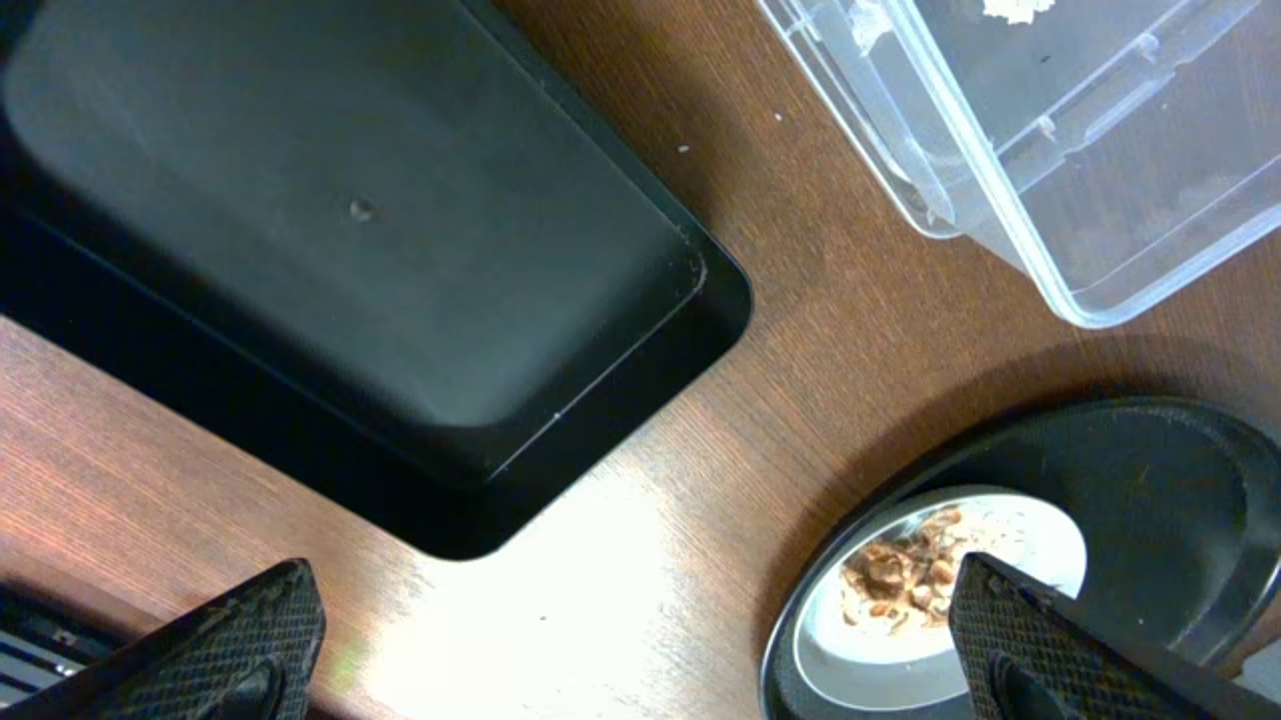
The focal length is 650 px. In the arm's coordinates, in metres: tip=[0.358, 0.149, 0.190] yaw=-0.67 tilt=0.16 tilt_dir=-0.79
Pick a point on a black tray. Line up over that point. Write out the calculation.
Black tray: at (345, 237)
Going straight down, the gripper lands at: (569, 229)
Gap right in the picture ≈ -0.088 m
Gap up in the picture ≈ 0.000 m
Picture right, in the arm's axes = (cos(yaw), sin(yaw)) = (cos(-0.67), sin(-0.67)) = (0.784, -0.621)
Picture up, in the arm's axes = (-sin(yaw), cos(yaw)) = (0.621, 0.784)
Move = gap right × picture right + gap up × picture up = -0.088 × (0.784, -0.621) + 0.000 × (0.621, 0.784) = (-0.069, 0.055) m
Target = tip + move = (0.358, 0.149) + (-0.069, 0.055) = (0.289, 0.204) m
Length of the move = √((-0.069)² + 0.055²) = 0.088 m
Lined up already (within 0.02 m)? 0.088 ≥ 0.02, so no
